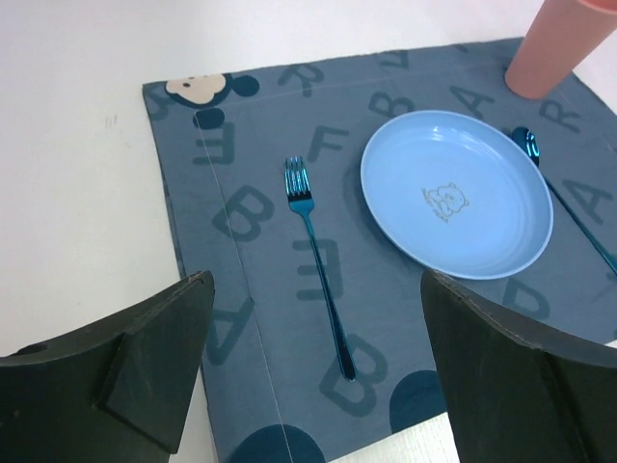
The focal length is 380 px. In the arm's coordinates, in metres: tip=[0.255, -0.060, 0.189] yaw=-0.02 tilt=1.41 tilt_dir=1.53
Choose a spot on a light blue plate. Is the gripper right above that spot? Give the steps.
Light blue plate: at (455, 193)
Where the gripper would land: (289, 368)
Gap right in the image ≈ 0.167 m
Gap up in the image ≈ 0.181 m
Image right, in the arm's axes = (cos(yaw), sin(yaw)) = (cos(-0.02), sin(-0.02)) = (1.000, -0.020)
Image up, in the arm's axes = (-sin(yaw), cos(yaw)) = (0.020, 1.000)
Move = gap right · image right + gap up · image up = 0.167 · (1.000, -0.020) + 0.181 · (0.020, 1.000) = (0.171, 0.178) m
New position = tip + move = (0.255, -0.060) + (0.171, 0.178) = (0.426, 0.118) m
Length of the move = √(0.171² + 0.178²) = 0.247 m
Lined up (within 0.02 m)? 0.247 ≥ 0.02, so no
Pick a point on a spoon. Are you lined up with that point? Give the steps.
Spoon: at (523, 137)
Where the gripper would land: (289, 368)
Gap right in the image ≈ 0.258 m
Gap up in the image ≈ 0.258 m
Image right, in the arm's axes = (cos(yaw), sin(yaw)) = (cos(-0.02), sin(-0.02)) = (1.000, -0.020)
Image up, in the arm's axes = (-sin(yaw), cos(yaw)) = (0.020, 1.000)
Move = gap right · image right + gap up · image up = 0.258 · (1.000, -0.020) + 0.258 · (0.020, 1.000) = (0.263, 0.253) m
New position = tip + move = (0.255, -0.060) + (0.263, 0.253) = (0.518, 0.193) m
Length of the move = √(0.263² + 0.253²) = 0.365 m
Lined up (within 0.02 m)? 0.365 ≥ 0.02, so no
